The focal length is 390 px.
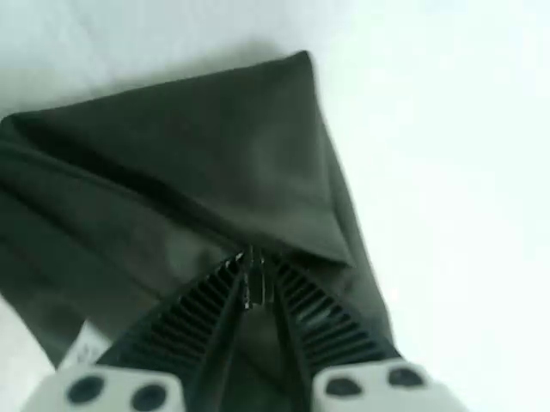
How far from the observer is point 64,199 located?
146mm

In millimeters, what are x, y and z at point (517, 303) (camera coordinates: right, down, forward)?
(119, 49, 197)

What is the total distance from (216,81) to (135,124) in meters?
0.034

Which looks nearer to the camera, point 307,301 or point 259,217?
point 307,301

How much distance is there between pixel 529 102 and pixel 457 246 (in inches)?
2.88

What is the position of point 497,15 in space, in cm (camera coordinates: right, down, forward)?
(9.2, -8.2, 16.7)

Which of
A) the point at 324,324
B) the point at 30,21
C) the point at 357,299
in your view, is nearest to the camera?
the point at 324,324

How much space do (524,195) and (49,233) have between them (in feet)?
0.681

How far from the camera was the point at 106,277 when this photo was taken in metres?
0.151

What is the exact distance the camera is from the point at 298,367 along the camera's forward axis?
8.4 cm

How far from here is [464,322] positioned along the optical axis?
193 mm

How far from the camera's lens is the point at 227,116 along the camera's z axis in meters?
0.149

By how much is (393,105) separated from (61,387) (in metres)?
0.151

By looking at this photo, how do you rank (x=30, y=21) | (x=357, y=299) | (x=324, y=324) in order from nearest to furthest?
(x=324, y=324), (x=30, y=21), (x=357, y=299)

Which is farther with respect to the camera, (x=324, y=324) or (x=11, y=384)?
(x=11, y=384)

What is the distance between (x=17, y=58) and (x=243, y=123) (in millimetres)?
84

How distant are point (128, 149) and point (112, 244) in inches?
1.46

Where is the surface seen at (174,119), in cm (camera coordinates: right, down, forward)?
(-4.1, -3.3, 14.7)

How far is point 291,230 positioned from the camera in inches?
6.20

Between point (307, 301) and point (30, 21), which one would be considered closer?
point (307, 301)

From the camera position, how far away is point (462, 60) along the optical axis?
16.8 cm

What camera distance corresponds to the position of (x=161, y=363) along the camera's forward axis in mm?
82

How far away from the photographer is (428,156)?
0.569ft
